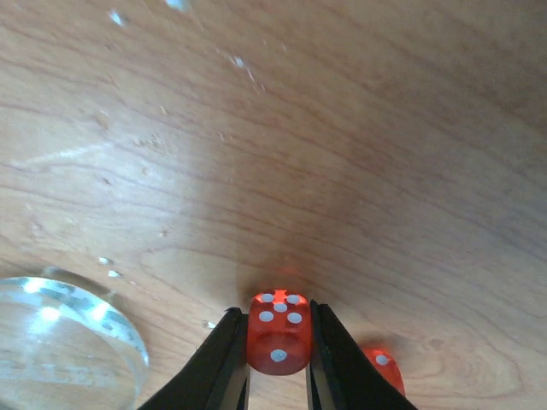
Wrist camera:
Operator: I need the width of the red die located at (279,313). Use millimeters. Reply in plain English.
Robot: The breadth of the red die located at (279,313) is about 16mm.
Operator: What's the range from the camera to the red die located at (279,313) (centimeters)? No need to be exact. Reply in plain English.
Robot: From the lens, the red die located at (279,313) is about 9cm away.
